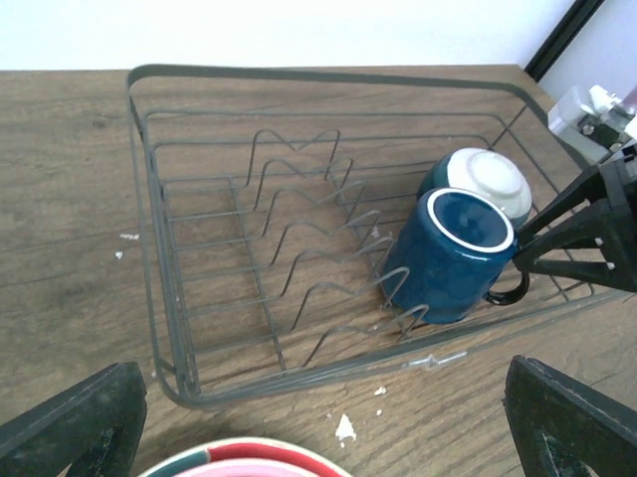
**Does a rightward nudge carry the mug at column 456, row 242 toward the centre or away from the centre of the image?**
away from the centre

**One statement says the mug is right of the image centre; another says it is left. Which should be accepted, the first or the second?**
the first

